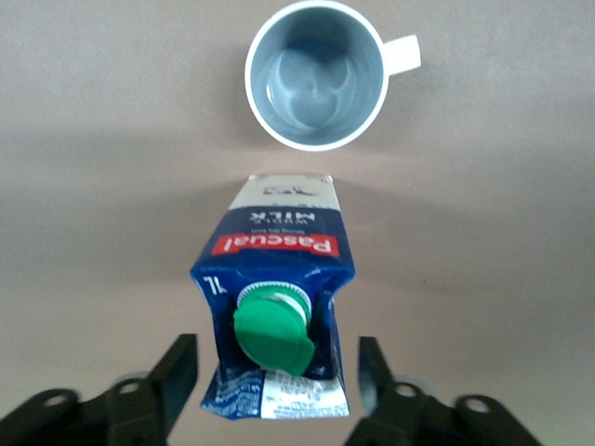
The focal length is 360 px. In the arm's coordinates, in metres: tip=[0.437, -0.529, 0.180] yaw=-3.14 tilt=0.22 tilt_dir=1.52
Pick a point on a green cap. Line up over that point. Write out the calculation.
Green cap: at (273, 333)
Spot straight below the gripper: (277, 363)
Error right in the image: about 0.001 m
Error up in the image: about 0.026 m
Image right, in the arm's axes = (cos(yaw), sin(yaw)) = (cos(-3.14), sin(-3.14)) = (-1.000, -0.002)
Image up, in the arm's axes = (-sin(yaw), cos(yaw)) = (0.002, -1.000)
Move = error right * image right + error up * image up = 0.001 * (-1.000, -0.002) + 0.026 * (0.002, -1.000) = (-0.001, -0.026) m
Target = tip + move = (0.437, -0.529) + (-0.001, -0.026) = (0.436, -0.555) m
Length of the move = sqrt((-0.001)^2 + (-0.026)^2) = 0.026 m
Already lined up (within 0.02 m)? 0.026 >= 0.02, so no
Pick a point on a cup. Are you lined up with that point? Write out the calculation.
Cup: at (316, 74)
Spot straight below the gripper: (277, 363)
Error right in the image: about 0.024 m
Error up in the image: about 0.138 m
Image right, in the arm's axes = (cos(yaw), sin(yaw)) = (cos(-3.14), sin(-3.14)) = (-1.000, -0.002)
Image up, in the arm's axes = (-sin(yaw), cos(yaw)) = (0.002, -1.000)
Move = error right * image right + error up * image up = 0.024 * (-1.000, -0.002) + 0.138 * (0.002, -1.000) = (-0.024, -0.138) m
Target = tip + move = (0.437, -0.529) + (-0.024, -0.138) = (0.413, -0.667) m
Length of the move = sqrt((-0.024)^2 + (-0.138)^2) = 0.140 m
Lined up (within 0.02 m)? 0.140 >= 0.02, so no
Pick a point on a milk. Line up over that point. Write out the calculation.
Milk: at (279, 288)
Spot straight below the gripper: (277, 363)
Error right in the image: about 0.003 m
Error up in the image: about 0.041 m
Image right, in the arm's axes = (cos(yaw), sin(yaw)) = (cos(-3.14), sin(-3.14)) = (-1.000, -0.002)
Image up, in the arm's axes = (-sin(yaw), cos(yaw)) = (0.002, -1.000)
Move = error right * image right + error up * image up = 0.003 * (-1.000, -0.002) + 0.041 * (0.002, -1.000) = (-0.003, -0.041) m
Target = tip + move = (0.437, -0.529) + (-0.003, -0.041) = (0.434, -0.570) m
Length of the move = sqrt((-0.003)^2 + (-0.041)^2) = 0.041 m
Already lined up (within 0.02 m)? 0.041 >= 0.02, so no
